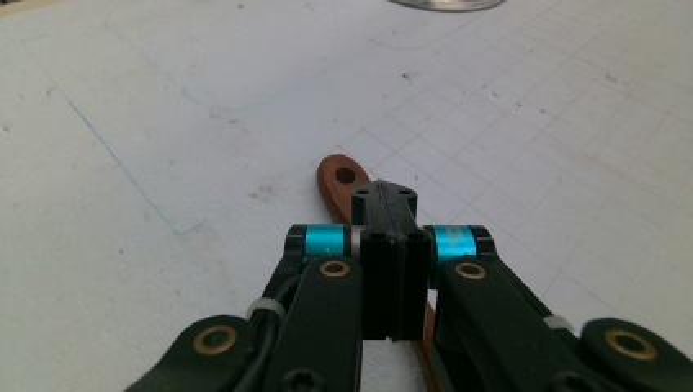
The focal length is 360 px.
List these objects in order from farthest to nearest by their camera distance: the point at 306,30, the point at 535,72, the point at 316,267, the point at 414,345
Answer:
the point at 306,30 → the point at 535,72 → the point at 414,345 → the point at 316,267

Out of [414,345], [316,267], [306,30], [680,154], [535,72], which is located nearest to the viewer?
[316,267]

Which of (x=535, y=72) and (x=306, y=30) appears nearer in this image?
(x=535, y=72)

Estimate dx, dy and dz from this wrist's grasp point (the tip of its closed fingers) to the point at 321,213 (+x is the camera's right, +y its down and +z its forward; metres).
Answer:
(-0.021, 0.001, 0.051)

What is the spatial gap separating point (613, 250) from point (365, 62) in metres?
0.181

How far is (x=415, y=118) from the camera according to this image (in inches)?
8.27

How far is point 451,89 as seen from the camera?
23.0 cm

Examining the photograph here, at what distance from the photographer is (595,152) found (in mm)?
199

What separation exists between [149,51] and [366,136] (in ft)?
0.546

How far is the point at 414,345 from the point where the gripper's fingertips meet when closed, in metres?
0.051

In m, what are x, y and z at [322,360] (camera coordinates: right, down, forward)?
(-0.003, 0.023, 0.050)

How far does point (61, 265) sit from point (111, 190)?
4.0cm

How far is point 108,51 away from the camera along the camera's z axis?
239mm

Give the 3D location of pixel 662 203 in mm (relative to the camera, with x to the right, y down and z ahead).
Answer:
(160, 4, 178)

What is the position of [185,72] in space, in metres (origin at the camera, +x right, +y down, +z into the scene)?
(-0.104, -0.080, 0.228)

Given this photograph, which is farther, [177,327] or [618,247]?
[618,247]

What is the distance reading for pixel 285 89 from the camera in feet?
0.729

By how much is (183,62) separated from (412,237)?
22.2cm

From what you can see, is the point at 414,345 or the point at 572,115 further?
the point at 572,115

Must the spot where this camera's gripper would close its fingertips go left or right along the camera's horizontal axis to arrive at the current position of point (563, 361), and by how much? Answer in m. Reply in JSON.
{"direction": "right", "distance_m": 0.021}

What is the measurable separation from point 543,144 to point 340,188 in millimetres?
124

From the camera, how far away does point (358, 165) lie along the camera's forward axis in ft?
0.562

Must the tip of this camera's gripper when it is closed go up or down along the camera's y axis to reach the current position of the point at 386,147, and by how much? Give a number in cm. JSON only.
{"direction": "up", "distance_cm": 3.4}

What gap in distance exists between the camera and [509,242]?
15.9 centimetres

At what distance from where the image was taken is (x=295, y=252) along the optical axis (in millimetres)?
81

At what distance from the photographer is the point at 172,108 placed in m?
0.205
